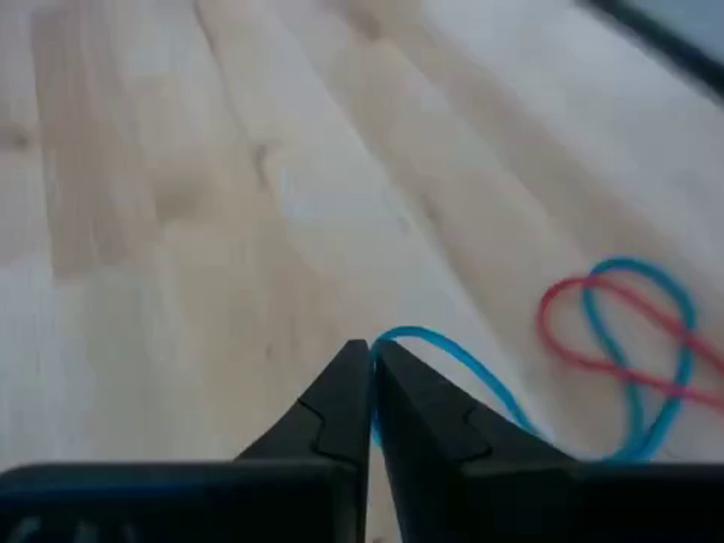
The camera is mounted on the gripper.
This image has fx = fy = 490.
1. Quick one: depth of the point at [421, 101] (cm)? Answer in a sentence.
From the lens, the point at [421, 101] is about 22.0 cm away.
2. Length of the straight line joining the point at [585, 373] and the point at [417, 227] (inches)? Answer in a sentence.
The point at [585, 373] and the point at [417, 227] sit about 2.9 in from each other.
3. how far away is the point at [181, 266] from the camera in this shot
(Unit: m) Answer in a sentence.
From the lens, the point at [181, 266] is about 0.176 m away.
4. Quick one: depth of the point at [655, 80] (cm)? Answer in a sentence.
Looking through the camera, the point at [655, 80] is about 22.0 cm away.
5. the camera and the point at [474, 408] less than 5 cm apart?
Nope.
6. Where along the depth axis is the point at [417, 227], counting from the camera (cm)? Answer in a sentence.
The point at [417, 227] has a depth from the camera of 18.2 cm.
